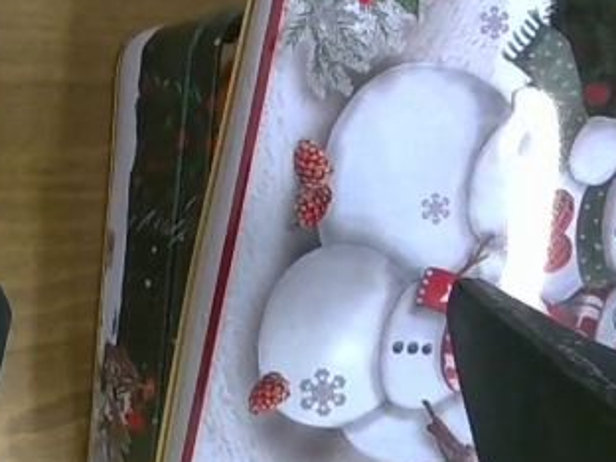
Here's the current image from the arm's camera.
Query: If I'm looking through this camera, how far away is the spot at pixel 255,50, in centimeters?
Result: 16.0 centimeters
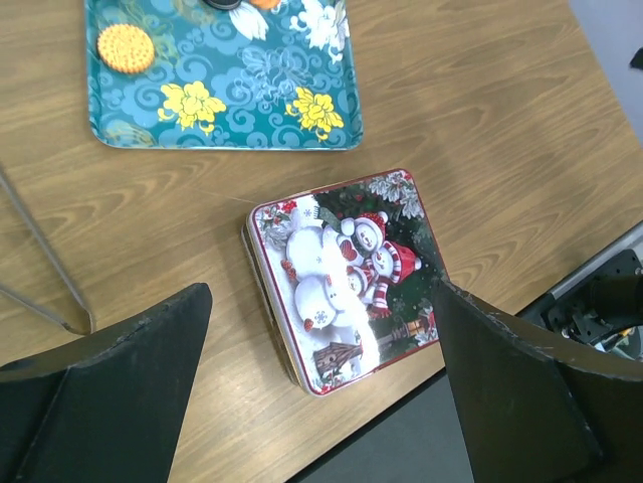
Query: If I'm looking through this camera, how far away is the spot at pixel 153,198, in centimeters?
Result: 36.4 centimeters
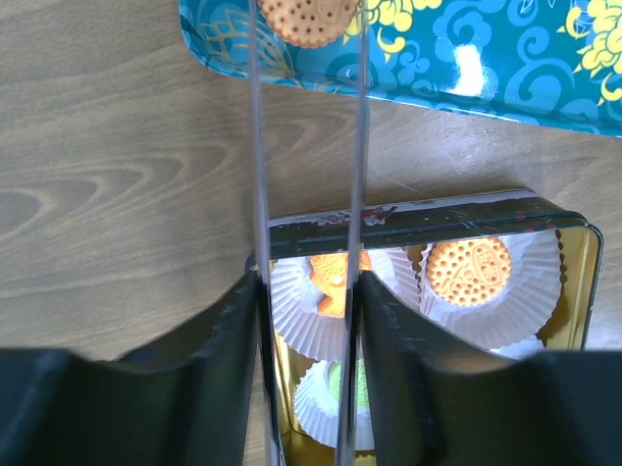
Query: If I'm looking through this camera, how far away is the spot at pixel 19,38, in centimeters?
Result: 19.7 centimeters
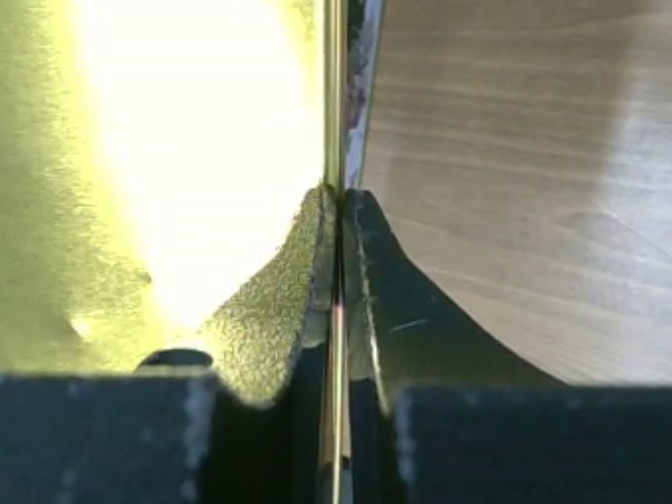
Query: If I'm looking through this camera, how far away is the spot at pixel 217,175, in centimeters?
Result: 15.9 centimeters
